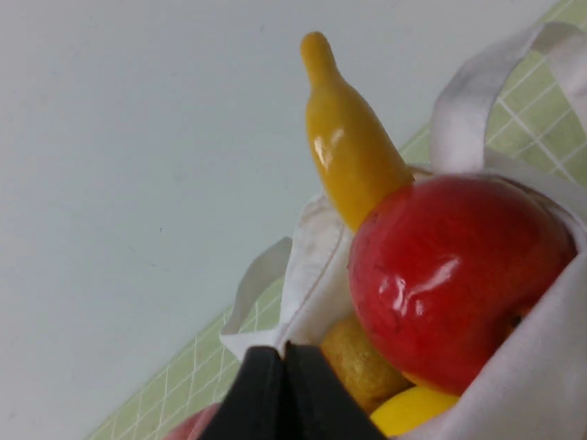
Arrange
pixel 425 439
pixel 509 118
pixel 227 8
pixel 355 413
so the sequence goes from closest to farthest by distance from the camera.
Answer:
pixel 355 413, pixel 425 439, pixel 509 118, pixel 227 8

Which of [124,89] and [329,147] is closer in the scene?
[329,147]

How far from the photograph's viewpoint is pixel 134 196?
60.5 centimetres

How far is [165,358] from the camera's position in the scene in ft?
2.340

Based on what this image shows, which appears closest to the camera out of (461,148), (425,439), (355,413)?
(355,413)

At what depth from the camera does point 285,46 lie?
0.540m

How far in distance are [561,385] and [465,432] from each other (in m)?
0.034

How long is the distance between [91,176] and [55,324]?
0.628ft

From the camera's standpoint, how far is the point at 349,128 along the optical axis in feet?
0.875

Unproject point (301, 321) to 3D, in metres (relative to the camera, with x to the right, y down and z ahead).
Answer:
(0.004, 0.052, 0.321)

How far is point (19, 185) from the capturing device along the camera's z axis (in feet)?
1.936

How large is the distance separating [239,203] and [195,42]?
0.525 ft

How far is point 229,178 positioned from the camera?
1.973ft

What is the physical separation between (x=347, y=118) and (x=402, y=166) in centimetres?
3.2

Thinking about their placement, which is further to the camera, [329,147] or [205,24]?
[205,24]

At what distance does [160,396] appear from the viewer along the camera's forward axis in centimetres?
66.7

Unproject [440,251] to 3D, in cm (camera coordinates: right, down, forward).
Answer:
(4.9, 1.1, 21.4)

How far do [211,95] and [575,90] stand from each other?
1.030 ft

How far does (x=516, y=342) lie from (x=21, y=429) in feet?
2.362

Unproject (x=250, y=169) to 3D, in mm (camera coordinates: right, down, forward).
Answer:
(-40, -48, 598)

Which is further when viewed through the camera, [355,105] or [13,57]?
[13,57]

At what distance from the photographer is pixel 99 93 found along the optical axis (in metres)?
0.549

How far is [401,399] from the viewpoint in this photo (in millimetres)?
287
